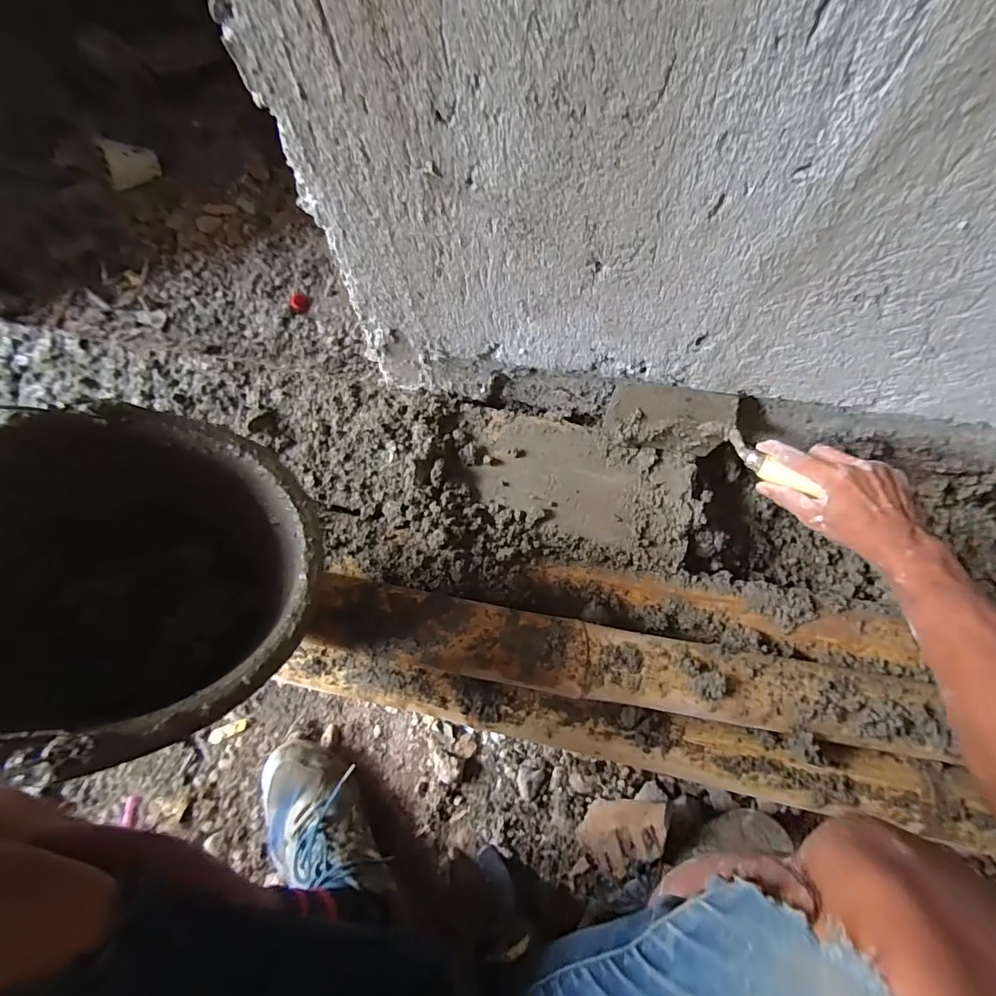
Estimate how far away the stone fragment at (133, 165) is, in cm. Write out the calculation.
Endpoints: (103, 138), (121, 191)
True size ≈ 11.0 cm
Size in the image = sqrt((121 - 103)^2 + (191 - 138)^2) = 56 px
Focal length ≈ 450 px
Distance = focal length * true size / size in the image = 450 * 11.0 / 56 = 88.4 cm
